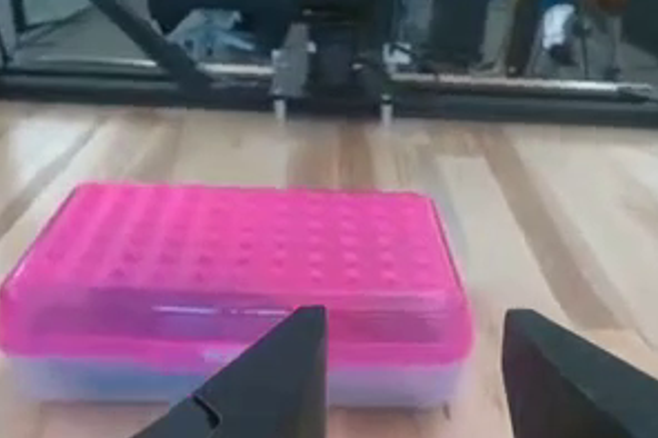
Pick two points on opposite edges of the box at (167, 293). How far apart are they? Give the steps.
True size ≈ 20.2 cm
Edge pixels: (1, 289), (466, 302)
Apparent size = √((466 - 1)² + (302 - 289)²) = 465 px
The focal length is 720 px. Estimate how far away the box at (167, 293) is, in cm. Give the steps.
Depth = focal length × true size / apparent size = 720 × 20.2 / 465 = 31.3 cm
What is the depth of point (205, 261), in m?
0.331
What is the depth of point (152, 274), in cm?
31.8
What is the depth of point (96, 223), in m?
0.360
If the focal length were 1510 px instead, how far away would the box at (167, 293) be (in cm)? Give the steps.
Depth = focal length × true size / apparent size = 1510 × 20.2 / 465 = 65.6 cm
